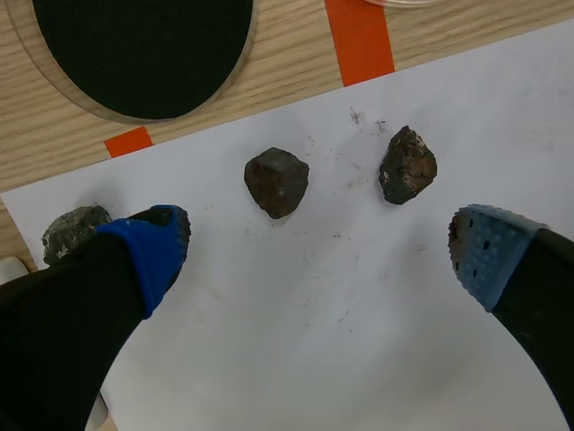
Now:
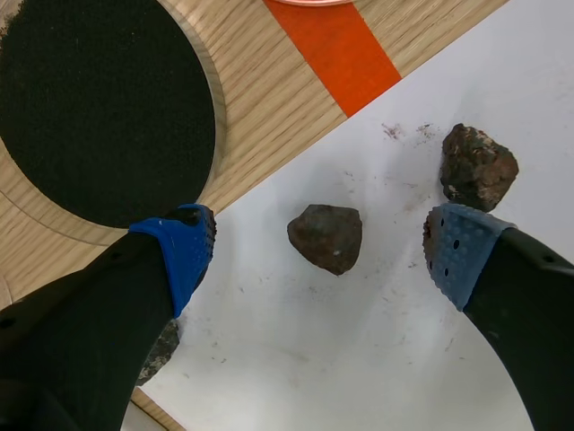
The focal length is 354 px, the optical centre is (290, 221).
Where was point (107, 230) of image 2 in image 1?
[97, 105]
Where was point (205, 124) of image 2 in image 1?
[230, 48]
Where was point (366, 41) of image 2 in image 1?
[382, 41]
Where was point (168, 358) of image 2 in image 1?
hidden
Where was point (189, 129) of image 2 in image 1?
[215, 47]
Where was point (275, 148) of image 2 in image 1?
[278, 95]
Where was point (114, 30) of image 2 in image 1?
out of view
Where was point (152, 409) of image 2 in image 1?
hidden
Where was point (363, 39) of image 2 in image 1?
[381, 38]
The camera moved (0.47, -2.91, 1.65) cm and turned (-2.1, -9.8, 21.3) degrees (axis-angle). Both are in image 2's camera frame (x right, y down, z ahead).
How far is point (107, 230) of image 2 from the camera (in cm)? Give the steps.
Same point in image 1: (97, 105)
Lens distortion: small
Corrected for the turn = (97, 105) rotated by (2.1, 9.8, -21.3) degrees = (139, 163)
Disparity in y = 163 - 230 = -67 px
Pixels from centre = 163 - 221 = -58 px
Depth = (focal length · move down - pixels from centre · move ahead) / disparity = (354 · (-2.91) - (-58) · 1.65) / (-67) = (-1030.14 - (-95.7)) / (-67) = -934.44 / (-67) = 13.9 cm
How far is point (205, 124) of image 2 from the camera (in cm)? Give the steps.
Same point in image 1: (230, 48)
Lens distortion: small
Corrected for the turn = (230, 48) rotated by (2.1, 9.8, -21.3) degrees = (229, 60)
Disparity in y = 60 - 124 = -64 px
Pixels from centre = 60 - 221 = -161 px
Depth = (focal length · move down - pixels from centre · move ahead) / disparity = (354 · (-2.91) - (-161) · 1.65) / (-64) = (-1030.14 - (-265.65)) / (-64) = -764.49 / (-64) = 11.9 cm
